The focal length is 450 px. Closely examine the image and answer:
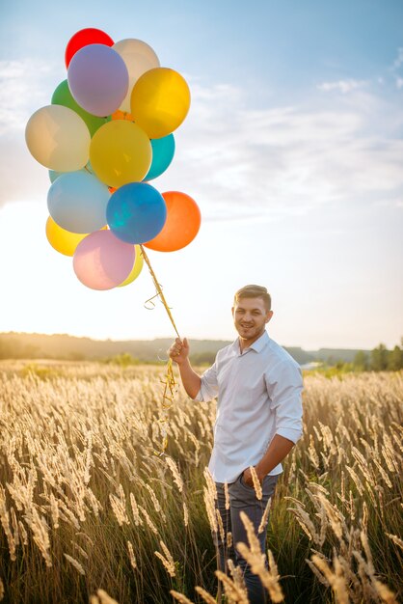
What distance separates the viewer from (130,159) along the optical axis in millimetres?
3070

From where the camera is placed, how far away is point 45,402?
508cm

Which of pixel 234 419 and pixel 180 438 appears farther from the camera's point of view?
pixel 180 438

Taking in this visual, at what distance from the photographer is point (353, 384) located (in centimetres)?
900

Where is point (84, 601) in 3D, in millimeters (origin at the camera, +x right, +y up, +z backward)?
(-611, -1562, -2361)

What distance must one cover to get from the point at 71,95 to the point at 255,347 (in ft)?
7.76

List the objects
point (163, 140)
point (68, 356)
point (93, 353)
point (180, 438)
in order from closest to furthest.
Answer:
1. point (163, 140)
2. point (180, 438)
3. point (68, 356)
4. point (93, 353)

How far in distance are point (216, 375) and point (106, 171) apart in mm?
1592

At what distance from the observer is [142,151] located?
10.2ft

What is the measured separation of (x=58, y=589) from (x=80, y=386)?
15.8 feet

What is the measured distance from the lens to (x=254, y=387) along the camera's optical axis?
8.28 feet

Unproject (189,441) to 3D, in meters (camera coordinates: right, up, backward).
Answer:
(-0.14, -1.60, -5.21)

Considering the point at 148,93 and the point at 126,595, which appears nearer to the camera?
the point at 126,595

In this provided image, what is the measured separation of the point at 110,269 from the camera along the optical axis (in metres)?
3.26

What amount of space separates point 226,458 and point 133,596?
3.07 feet

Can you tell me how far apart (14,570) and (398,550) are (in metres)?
2.32

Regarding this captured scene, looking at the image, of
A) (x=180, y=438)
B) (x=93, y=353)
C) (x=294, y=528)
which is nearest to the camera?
(x=294, y=528)

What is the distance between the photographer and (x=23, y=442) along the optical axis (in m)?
4.48

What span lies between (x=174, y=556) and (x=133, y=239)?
2.03 m

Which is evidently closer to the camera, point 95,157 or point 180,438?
point 95,157

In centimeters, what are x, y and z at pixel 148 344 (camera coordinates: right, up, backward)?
(-713, -582, -6141)

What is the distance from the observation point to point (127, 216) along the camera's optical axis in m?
2.97

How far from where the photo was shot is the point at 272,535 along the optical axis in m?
3.00
